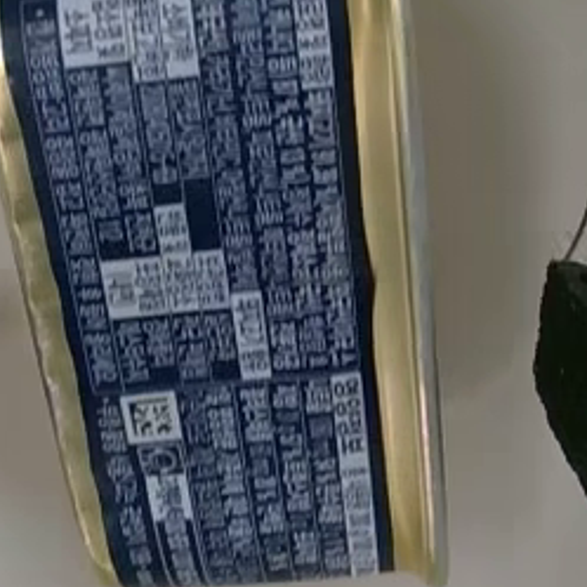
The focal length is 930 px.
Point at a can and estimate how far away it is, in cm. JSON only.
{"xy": [196, 81], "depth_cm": 10.5}
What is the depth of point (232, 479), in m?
0.12
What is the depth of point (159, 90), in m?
0.11
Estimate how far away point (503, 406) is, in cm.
18.3
